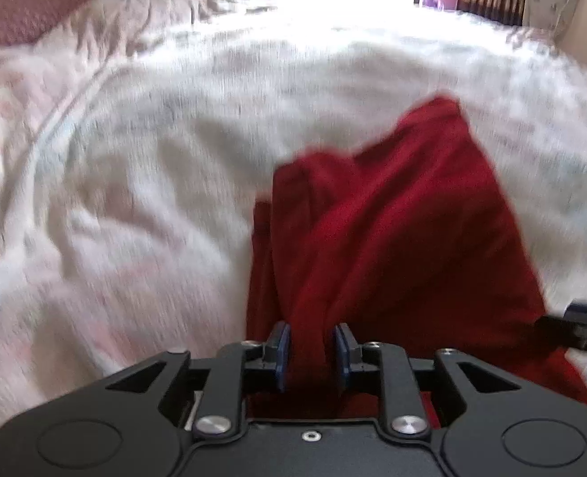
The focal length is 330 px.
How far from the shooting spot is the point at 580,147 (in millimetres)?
352

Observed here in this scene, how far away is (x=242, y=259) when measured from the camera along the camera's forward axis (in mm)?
242

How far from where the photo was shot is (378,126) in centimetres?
36.2

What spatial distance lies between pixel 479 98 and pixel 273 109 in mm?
317

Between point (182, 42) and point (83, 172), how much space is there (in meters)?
0.515

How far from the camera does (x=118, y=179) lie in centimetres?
31.9

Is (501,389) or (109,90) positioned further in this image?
(109,90)

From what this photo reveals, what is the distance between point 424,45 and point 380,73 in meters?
0.251

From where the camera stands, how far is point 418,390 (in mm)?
72

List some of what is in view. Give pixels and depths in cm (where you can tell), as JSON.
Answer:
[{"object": "dark red soft-knit garment", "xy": [395, 244]}, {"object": "white fleecy floral blanket", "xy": [127, 181], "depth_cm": 31.5}]

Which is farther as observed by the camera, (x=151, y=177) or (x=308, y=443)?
(x=151, y=177)

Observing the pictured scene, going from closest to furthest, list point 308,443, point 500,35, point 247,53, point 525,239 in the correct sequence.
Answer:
point 308,443 → point 525,239 → point 247,53 → point 500,35

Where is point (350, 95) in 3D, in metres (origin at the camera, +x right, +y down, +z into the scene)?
(0.075, -0.194, 0.418)

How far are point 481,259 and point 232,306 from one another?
0.164 meters

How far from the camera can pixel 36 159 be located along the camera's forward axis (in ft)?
1.126

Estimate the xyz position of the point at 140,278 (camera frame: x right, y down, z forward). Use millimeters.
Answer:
(-105, 26, 211)

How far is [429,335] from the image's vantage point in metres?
0.166

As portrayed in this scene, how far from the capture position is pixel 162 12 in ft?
2.668
